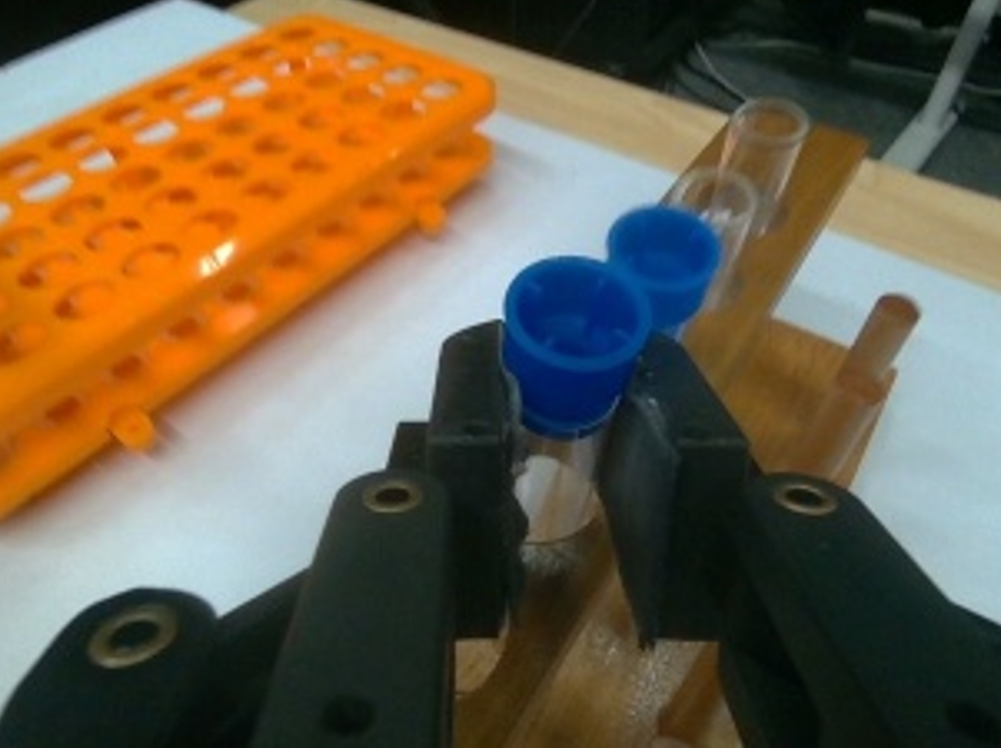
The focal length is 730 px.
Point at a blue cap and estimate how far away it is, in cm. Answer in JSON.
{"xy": [576, 304], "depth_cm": 7.5}
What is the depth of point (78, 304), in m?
0.21
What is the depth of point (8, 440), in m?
0.21
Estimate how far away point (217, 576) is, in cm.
20.2
